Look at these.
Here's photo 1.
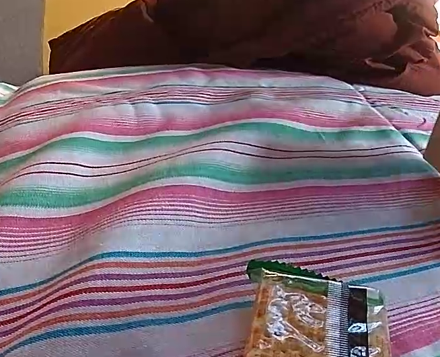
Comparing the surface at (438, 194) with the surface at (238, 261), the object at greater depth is the surface at (438, 194).
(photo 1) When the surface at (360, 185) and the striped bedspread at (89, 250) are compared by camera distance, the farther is the surface at (360, 185).
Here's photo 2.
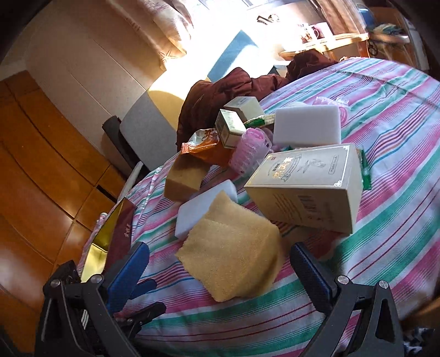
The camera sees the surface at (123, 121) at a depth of 1.000 m.
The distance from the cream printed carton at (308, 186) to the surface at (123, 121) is 1.279 m.
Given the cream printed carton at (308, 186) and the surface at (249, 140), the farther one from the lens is the surface at (249, 140).
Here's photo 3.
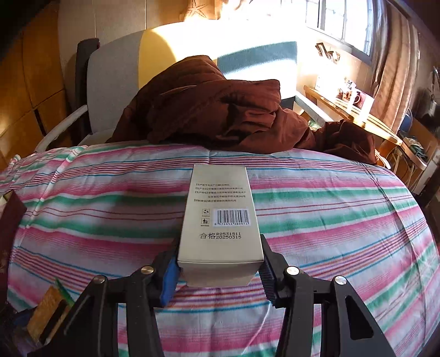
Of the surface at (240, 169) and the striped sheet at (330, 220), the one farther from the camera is the striped sheet at (330, 220).
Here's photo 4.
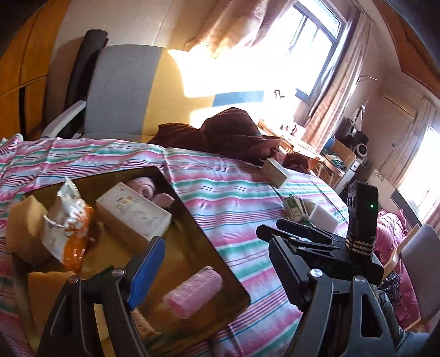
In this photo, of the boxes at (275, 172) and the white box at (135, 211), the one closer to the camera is the white box.
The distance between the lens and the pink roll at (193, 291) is 0.141 m.
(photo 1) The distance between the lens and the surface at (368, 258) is 0.170 m.
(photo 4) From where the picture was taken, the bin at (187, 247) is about 0.237 m away.
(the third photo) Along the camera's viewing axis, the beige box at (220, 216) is 0.102 m out.
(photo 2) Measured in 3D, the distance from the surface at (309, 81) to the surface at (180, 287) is 0.511 m.
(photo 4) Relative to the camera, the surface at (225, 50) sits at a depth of 0.786 m.
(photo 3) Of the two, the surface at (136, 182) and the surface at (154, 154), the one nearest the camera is the surface at (136, 182).
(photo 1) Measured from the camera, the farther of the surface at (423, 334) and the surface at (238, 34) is the surface at (238, 34).
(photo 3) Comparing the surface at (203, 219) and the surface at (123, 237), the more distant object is the surface at (123, 237).
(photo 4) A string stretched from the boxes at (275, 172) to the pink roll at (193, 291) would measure 0.449 m.
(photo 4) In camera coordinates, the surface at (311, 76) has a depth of 1.289 m.
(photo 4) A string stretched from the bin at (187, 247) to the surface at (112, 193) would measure 0.133 m.
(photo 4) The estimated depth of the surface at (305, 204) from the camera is 0.466 m.
